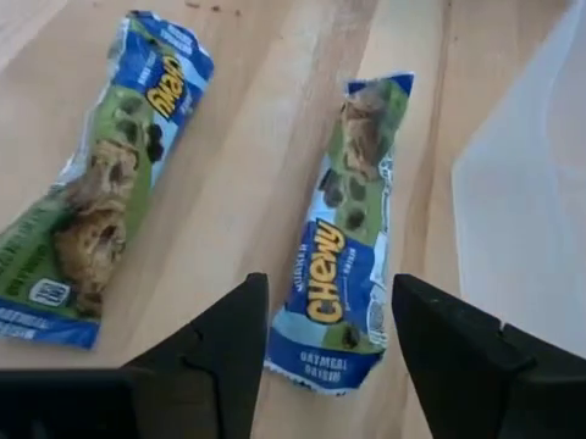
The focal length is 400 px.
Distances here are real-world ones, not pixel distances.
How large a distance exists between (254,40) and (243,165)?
2.97 inches

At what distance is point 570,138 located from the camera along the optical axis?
0.218 m

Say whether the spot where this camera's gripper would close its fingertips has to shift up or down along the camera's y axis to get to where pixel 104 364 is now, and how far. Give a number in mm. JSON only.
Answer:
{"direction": "down", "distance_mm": 25}

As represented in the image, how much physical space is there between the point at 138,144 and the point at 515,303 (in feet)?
0.521

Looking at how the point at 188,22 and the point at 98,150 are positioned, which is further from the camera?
the point at 188,22

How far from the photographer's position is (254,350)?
3.34 inches

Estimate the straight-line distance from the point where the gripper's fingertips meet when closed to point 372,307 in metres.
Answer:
0.027

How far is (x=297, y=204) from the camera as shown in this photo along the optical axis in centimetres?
16.1

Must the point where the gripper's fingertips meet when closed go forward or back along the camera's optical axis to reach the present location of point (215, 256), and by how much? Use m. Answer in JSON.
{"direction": "forward", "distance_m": 0.035}

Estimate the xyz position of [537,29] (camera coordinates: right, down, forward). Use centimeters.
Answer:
(16.3, -12.7, 26.2)

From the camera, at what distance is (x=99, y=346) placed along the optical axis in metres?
0.123

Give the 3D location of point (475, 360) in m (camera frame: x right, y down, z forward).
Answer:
(0.031, 0.024, 0.067)

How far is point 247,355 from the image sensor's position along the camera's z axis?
7.7 cm

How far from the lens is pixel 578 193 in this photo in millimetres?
200

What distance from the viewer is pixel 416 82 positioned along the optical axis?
0.693 feet

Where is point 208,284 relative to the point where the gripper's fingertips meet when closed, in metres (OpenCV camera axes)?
(-0.041, 0.004, 0.030)

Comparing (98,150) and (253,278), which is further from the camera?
(98,150)

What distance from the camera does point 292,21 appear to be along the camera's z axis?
0.694 feet

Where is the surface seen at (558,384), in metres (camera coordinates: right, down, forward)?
(0.034, 0.021, 0.050)

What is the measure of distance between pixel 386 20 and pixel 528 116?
97 mm

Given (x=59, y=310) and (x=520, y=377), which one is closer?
(x=520, y=377)

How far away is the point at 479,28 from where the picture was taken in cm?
24.8

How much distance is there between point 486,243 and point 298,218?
0.278ft

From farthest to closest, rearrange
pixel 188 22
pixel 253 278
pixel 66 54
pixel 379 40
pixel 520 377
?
pixel 379 40, pixel 188 22, pixel 66 54, pixel 253 278, pixel 520 377

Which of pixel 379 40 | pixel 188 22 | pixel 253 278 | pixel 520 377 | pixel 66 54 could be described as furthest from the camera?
pixel 379 40

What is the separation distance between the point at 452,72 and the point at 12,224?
0.717 feet

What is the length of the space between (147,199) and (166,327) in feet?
0.143
